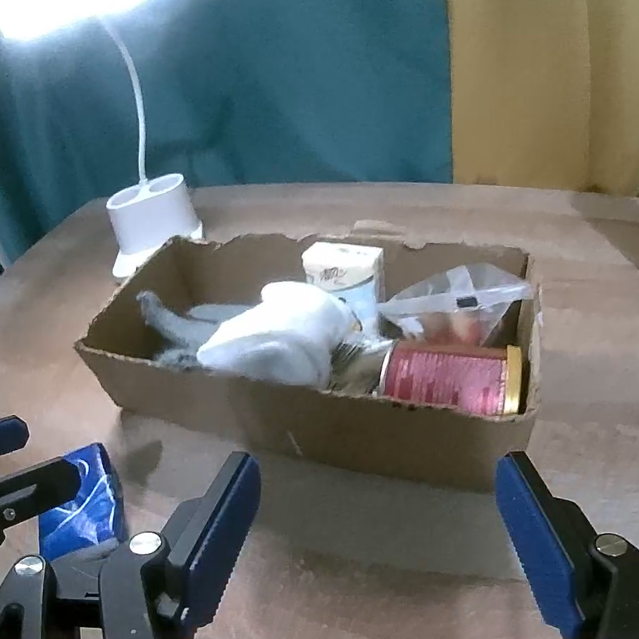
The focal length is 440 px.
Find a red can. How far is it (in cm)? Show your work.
Position in the image: (471, 379)
Edges: (382, 376), (521, 381)
Size in the image = √((521 - 382)² + (381 - 376)²) = 139 px
True size ≈ 6.2 cm
Depth = focal length × true size / size in the image = 440 × 6.2 / 139 = 19.6 cm
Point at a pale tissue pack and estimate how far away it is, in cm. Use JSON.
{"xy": [349, 270], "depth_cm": 24.9}
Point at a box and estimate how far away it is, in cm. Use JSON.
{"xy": [439, 446], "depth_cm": 18.1}
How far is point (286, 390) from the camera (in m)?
0.178
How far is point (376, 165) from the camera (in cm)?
51.0
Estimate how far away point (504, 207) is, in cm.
44.7
